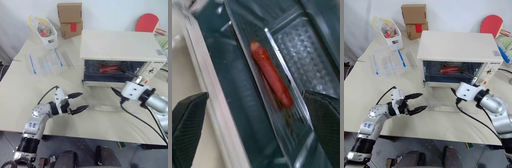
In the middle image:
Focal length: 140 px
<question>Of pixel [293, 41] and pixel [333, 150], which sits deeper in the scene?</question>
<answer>pixel [293, 41]</answer>
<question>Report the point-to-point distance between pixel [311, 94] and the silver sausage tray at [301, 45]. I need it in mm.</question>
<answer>197 mm</answer>
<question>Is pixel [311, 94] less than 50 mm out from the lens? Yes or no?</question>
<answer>no</answer>
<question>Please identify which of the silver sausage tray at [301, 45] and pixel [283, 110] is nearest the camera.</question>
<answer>pixel [283, 110]</answer>
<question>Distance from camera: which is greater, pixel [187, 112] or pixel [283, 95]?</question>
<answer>pixel [283, 95]</answer>
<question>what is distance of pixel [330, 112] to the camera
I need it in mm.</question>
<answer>71 mm</answer>
